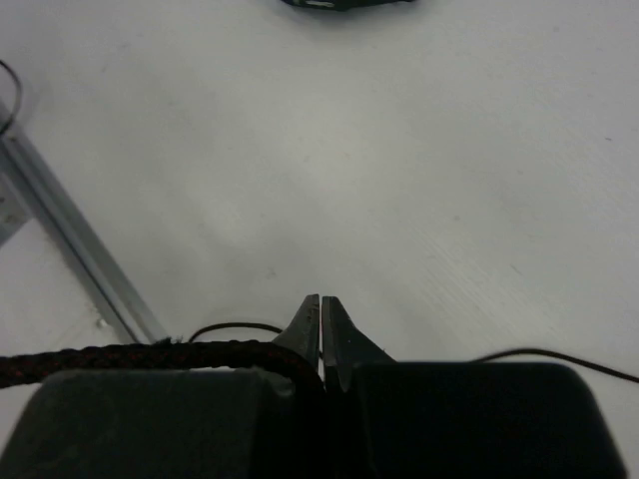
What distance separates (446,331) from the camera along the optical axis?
322 millimetres

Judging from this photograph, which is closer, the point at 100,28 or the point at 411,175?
the point at 411,175

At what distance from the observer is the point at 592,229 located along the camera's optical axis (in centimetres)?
30.9

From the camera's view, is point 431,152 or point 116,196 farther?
point 116,196

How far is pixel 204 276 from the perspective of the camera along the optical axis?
37.0cm

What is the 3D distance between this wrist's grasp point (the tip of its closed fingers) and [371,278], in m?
0.195

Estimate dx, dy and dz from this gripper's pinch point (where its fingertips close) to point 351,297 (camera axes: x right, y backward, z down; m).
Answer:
(0.026, -0.191, 0.025)

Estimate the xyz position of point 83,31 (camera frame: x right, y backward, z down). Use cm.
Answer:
(-27.0, -43.5, -23.6)

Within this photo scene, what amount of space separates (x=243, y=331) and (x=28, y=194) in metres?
0.288

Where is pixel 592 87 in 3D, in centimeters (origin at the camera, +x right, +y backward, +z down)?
(22.3, -32.3, -12.9)

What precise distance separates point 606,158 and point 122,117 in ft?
1.497

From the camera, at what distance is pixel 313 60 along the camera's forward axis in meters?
0.375

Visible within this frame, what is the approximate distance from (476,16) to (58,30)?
1.479ft

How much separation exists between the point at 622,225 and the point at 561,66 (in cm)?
14.2

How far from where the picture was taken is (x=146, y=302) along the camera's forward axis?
1.242 feet

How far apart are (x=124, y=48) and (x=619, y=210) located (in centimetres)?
50.0

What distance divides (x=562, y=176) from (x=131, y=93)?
0.423 metres

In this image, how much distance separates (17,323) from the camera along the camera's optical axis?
40.1 centimetres

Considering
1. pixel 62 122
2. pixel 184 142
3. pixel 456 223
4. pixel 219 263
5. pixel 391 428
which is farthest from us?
pixel 62 122

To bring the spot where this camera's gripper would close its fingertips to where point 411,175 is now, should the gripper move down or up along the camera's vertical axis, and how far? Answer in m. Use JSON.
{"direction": "up", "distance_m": 0.082}

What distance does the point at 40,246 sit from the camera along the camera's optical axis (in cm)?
40.6

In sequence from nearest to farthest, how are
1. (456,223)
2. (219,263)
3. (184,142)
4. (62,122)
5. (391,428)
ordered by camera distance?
(391,428) < (456,223) < (219,263) < (184,142) < (62,122)

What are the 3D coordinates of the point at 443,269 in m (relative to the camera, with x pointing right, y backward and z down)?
(0.100, -0.328, 0.023)

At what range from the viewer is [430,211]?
336mm

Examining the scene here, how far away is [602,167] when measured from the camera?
1.028 feet

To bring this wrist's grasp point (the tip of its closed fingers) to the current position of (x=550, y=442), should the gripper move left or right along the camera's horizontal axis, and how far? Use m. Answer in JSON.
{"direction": "right", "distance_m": 0.020}

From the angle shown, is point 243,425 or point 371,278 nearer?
point 243,425
